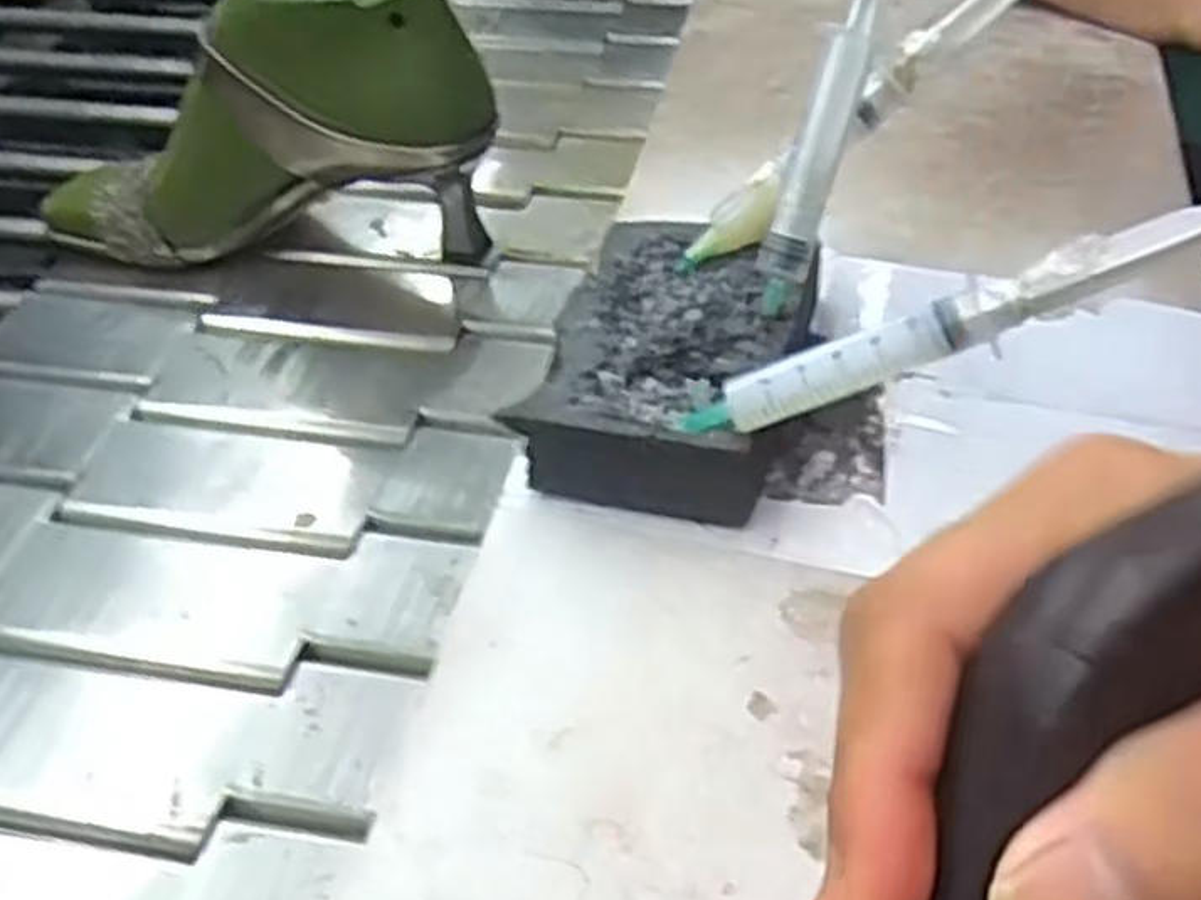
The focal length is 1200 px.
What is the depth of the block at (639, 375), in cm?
41.8
